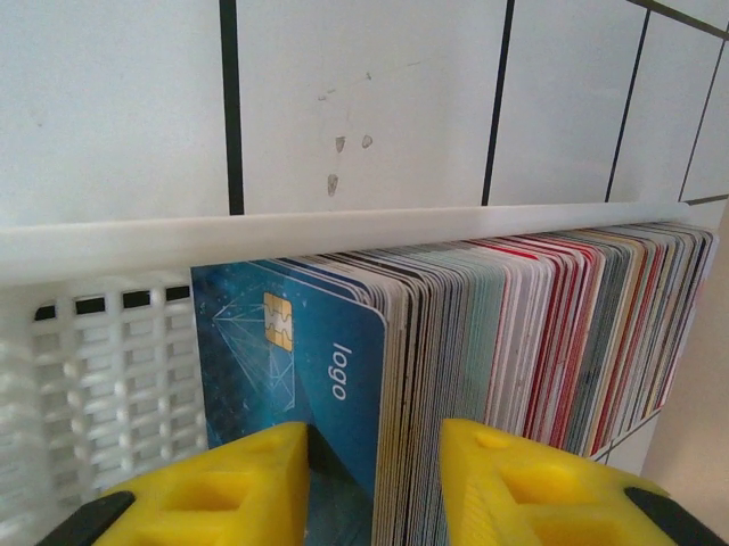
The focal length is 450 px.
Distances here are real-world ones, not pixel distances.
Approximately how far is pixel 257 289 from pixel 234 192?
35mm

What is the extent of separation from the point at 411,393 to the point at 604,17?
0.188 metres

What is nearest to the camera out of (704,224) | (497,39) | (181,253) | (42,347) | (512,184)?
(181,253)

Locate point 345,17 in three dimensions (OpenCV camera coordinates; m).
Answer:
(-0.005, -0.069, 0.118)

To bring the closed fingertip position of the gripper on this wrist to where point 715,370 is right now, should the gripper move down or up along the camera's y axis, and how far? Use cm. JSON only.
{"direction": "down", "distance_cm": 4.9}

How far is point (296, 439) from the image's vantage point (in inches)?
3.14

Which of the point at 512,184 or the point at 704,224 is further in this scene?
the point at 704,224

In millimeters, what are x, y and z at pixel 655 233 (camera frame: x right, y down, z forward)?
(103, -16, 158)

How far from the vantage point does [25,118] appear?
0.086 metres

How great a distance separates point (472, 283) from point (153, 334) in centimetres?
7.8

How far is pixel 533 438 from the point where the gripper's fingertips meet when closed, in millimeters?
62

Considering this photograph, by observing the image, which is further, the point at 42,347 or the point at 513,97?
the point at 513,97

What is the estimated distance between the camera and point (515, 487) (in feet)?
0.234

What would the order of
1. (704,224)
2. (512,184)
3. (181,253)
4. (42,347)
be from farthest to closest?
(704,224)
(512,184)
(42,347)
(181,253)

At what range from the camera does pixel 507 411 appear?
0.116 meters

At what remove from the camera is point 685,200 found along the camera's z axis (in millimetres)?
299

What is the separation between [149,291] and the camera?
0.108 m

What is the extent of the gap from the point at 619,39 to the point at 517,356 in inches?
6.66

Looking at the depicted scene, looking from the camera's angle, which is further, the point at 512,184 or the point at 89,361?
the point at 512,184

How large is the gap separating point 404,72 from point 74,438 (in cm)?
13.4

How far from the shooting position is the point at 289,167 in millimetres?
122

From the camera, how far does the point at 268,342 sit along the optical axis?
94mm

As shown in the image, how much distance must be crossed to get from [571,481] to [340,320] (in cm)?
4.4

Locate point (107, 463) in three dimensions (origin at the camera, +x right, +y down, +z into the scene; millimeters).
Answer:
(-67, 48, 116)

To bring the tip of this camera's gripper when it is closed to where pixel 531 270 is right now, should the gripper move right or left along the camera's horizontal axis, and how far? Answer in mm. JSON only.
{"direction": "right", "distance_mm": 37}

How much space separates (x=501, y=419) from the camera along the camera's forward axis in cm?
11.6

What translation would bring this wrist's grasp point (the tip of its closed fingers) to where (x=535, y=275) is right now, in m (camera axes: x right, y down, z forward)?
(0.038, -0.035, 0.013)
